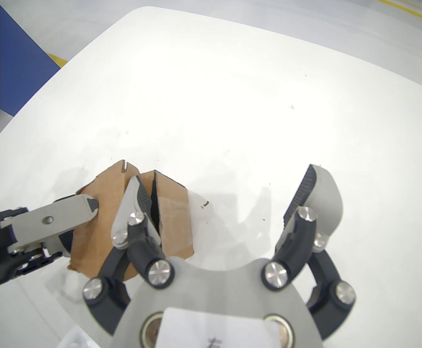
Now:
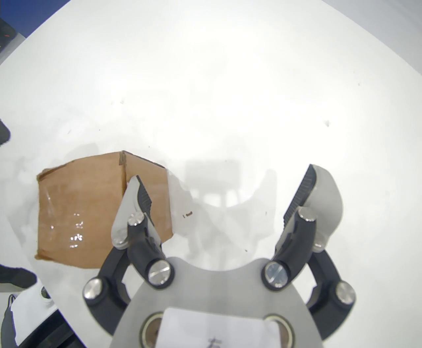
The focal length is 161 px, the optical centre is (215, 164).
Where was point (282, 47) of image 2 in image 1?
[240, 67]
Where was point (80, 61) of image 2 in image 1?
[82, 111]
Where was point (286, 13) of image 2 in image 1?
[236, 44]
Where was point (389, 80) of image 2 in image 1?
[326, 67]
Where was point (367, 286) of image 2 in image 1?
[377, 220]
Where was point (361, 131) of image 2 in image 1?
[318, 106]
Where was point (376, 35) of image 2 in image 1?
[306, 41]
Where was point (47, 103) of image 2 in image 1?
[58, 149]
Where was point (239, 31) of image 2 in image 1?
[206, 64]
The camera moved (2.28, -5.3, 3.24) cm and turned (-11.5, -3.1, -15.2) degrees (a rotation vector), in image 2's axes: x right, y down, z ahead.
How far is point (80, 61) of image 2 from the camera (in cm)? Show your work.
In image 1: (82, 111)
Lens distortion: too large to triangulate
Depth: about 24.1 cm
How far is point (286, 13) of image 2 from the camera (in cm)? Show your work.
In image 1: (236, 44)
Lens distortion: too large to triangulate
Depth: about 24.0 cm
